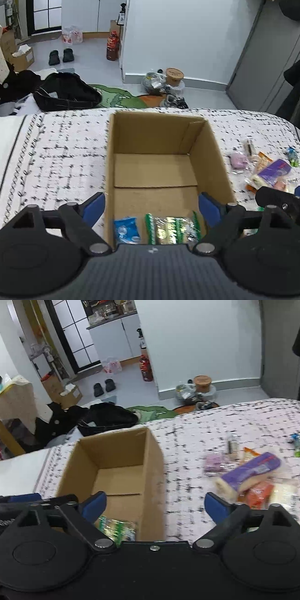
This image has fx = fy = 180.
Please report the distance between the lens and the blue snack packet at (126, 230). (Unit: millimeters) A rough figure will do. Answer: About 223 millimeters.
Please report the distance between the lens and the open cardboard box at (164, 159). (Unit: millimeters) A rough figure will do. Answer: About 340 millimeters.
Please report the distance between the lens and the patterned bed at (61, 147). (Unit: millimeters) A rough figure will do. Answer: About 330 millimeters.
